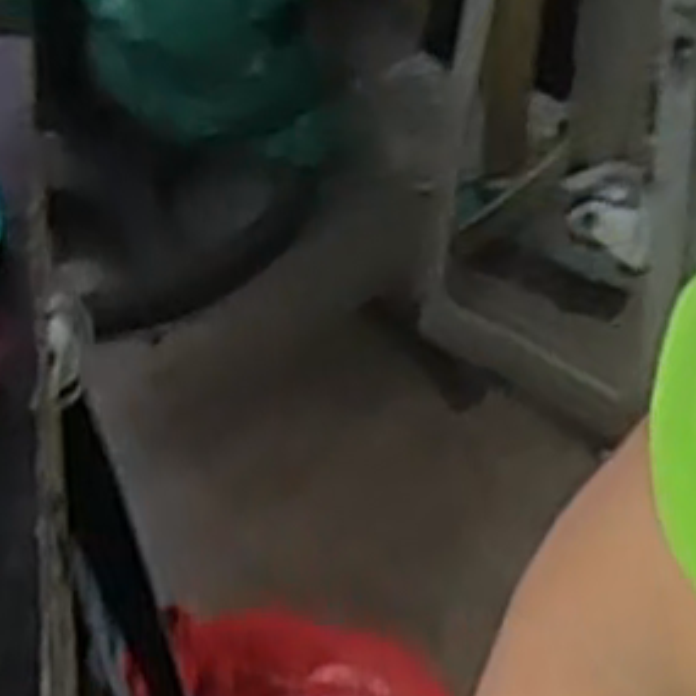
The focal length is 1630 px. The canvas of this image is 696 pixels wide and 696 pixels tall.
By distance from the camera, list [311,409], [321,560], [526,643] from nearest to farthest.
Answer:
[526,643], [321,560], [311,409]

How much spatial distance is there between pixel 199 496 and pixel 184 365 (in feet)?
0.584

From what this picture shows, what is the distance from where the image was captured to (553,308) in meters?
1.555

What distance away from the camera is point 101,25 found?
1.579 metres

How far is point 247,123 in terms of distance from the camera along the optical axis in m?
1.641

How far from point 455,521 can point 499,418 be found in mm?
149

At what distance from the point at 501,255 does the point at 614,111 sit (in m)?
0.179

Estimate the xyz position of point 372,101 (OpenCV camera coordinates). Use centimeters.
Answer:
(2.8, -27.4, 181.4)

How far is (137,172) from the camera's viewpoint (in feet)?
5.481

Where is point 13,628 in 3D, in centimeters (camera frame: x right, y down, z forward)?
(-8.5, 7.2, 42.6)

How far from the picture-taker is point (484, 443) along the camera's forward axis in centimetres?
144.8

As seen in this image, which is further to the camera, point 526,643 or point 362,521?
point 362,521

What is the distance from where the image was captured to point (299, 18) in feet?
5.493

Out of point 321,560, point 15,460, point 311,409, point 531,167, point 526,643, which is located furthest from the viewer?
point 531,167

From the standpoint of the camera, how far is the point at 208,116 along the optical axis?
1625 mm

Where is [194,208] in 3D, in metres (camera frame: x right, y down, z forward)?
(-0.156, -0.142, 1.693)

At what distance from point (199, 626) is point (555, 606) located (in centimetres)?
81.8

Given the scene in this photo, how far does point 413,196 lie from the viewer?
5.570ft

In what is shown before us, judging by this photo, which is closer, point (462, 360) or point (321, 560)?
point (321, 560)

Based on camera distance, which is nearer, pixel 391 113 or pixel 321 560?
pixel 321 560

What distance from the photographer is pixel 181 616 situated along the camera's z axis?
1.128 meters

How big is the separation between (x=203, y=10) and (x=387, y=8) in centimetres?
25.2

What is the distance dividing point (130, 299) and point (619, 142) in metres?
0.512
